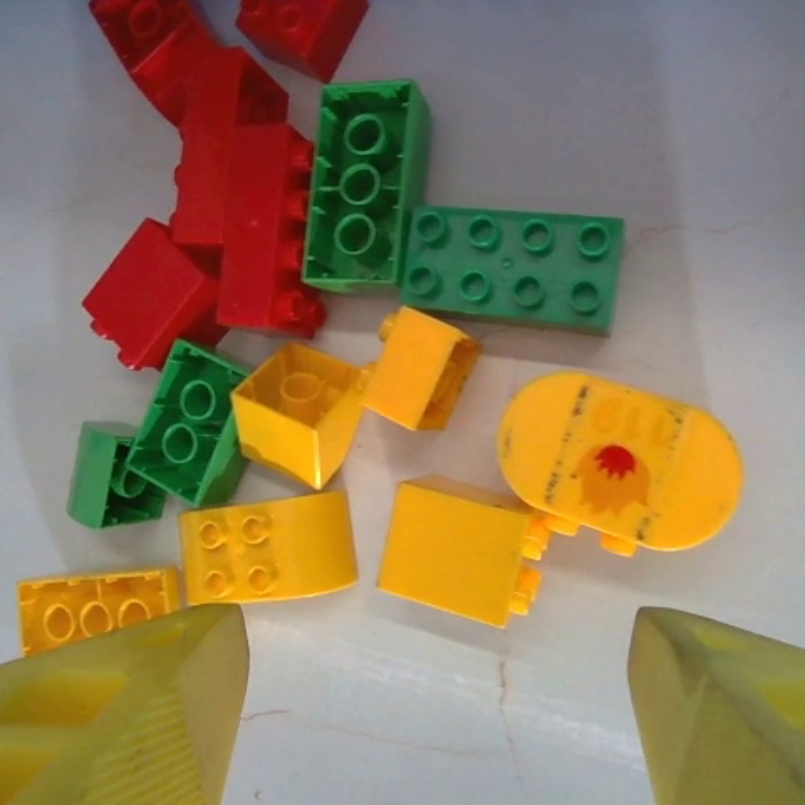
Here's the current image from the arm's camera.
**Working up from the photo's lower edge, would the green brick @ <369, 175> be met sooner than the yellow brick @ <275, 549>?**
No.

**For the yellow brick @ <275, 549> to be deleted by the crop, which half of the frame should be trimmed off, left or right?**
Left.

